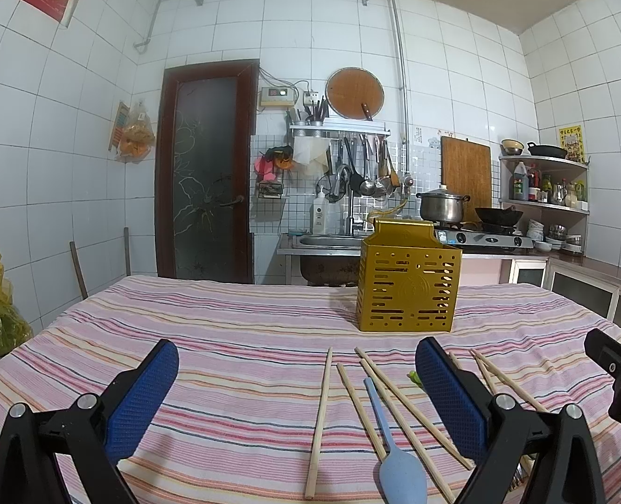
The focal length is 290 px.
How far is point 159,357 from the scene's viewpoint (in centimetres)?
8.5

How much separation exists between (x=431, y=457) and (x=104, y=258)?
5.931ft

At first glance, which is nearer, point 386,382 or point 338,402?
point 338,402

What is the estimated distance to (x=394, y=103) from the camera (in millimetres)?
1619

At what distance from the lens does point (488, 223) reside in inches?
57.37

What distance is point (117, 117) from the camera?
4.496 ft

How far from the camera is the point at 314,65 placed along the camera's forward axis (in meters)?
1.553

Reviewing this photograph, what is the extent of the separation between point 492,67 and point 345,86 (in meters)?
1.341

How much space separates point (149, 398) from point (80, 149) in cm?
164.2

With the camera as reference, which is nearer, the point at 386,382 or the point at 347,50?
the point at 386,382

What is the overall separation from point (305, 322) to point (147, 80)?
6.550 ft

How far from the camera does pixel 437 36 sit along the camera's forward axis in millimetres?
1547

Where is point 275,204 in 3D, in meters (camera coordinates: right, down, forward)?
(-0.204, -0.278, 1.674)

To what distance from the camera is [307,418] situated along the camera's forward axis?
0.719 ft

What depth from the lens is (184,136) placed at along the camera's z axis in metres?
1.595

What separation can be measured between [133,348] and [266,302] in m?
0.250

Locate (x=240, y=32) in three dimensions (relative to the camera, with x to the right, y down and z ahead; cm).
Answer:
(-44.5, -147.7, 147.6)

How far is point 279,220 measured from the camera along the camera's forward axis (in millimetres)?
1690

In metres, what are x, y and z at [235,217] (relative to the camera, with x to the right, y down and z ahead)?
(-0.451, -0.213, 1.692)

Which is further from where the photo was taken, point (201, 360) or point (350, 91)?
point (350, 91)

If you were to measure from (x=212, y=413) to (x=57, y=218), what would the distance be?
1370mm

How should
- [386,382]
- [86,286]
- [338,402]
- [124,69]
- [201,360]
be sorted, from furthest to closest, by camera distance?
[124,69] > [86,286] > [201,360] > [386,382] > [338,402]

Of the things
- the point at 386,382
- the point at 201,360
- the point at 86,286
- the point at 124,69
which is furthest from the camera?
the point at 124,69
